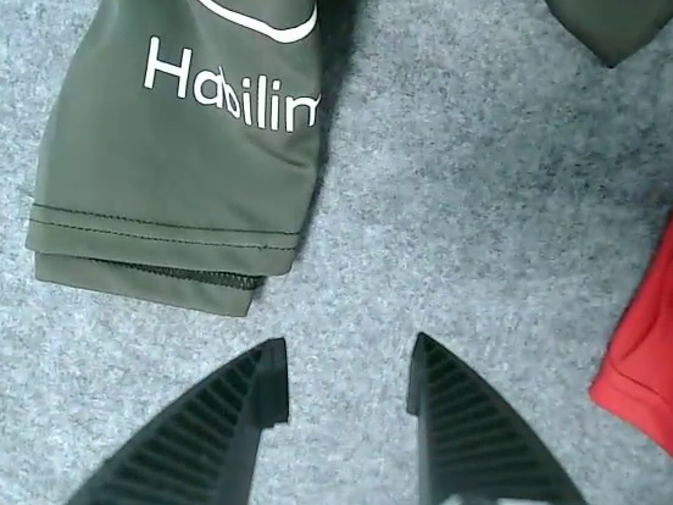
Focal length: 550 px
**Question:** Tell me if the red hem located at <635, 395> is nearer to the camera than 3.8 inches. Return a boolean.
**Answer:** false

**Question:** Checking: how far is the olive sleeve located at <177, 149> from my camera right now, in inches?
**Answer:** 8.2 inches

**Question:** Work out how much farther the point at <37, 84> lies from the camera than the point at <267, 14> does. Report lengths in inches.
**Answer:** 2.2 inches

**Question:** Estimate the camera's range to the point at <537, 323>. Report lengths in inches.
**Answer:** 8.8 inches

**Question:** Which is nearer to us in this shot, the point at <371, 192> or the point at <278, 88>?
**Answer:** the point at <278, 88>

